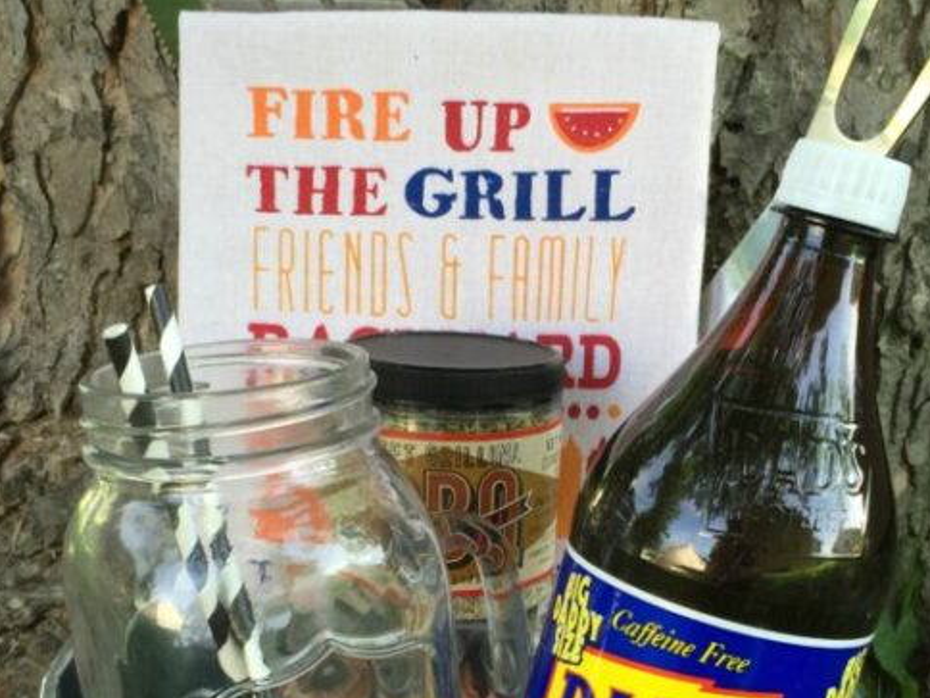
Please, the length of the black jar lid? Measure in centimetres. about 5.9 centimeters
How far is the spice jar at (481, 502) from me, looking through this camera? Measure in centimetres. about 64.6 centimeters
